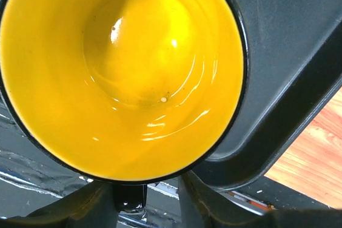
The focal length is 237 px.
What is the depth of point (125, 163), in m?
0.109
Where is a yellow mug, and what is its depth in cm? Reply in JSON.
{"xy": [119, 81], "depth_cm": 13.4}
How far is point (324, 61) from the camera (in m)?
0.152
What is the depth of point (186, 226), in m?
0.109
